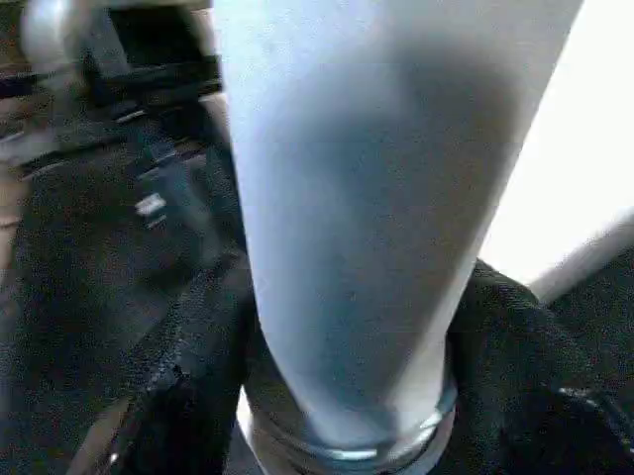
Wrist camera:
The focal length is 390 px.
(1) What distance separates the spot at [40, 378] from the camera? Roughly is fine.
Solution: I'd estimate 118 millimeters.
